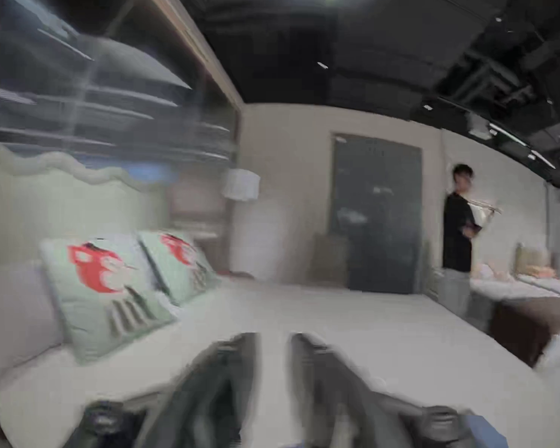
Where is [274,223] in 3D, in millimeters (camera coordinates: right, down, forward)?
(-71, -4, 2980)

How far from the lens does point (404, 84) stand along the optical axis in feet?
6.564

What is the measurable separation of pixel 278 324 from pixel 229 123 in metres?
2.728

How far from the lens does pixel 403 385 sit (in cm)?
40.1

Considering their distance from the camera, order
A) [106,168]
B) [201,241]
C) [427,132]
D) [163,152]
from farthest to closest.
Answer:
[427,132], [201,241], [163,152], [106,168]

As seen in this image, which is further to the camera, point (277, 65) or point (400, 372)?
point (277, 65)

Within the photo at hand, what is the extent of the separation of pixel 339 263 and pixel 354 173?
1492 millimetres

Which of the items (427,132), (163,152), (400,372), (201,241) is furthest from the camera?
(427,132)

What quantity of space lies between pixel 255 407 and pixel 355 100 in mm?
3388

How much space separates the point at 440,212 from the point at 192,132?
3.448 m

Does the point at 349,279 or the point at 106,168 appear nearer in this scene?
the point at 106,168

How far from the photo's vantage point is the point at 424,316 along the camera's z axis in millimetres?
896

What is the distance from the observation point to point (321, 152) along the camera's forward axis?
2931 mm

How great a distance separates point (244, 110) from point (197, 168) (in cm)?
166.8

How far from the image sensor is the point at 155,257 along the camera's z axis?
0.890 metres

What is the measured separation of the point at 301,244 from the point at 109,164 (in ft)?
8.034

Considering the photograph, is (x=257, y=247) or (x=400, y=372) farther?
(x=257, y=247)

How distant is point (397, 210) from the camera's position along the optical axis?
2.787m

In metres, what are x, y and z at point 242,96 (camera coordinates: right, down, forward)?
(-0.603, -2.096, 3.098)

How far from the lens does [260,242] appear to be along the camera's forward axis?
2.996 meters

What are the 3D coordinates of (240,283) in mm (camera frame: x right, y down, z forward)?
(-255, 377, 1317)

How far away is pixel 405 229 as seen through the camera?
2764 millimetres

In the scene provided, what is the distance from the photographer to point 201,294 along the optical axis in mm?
1007
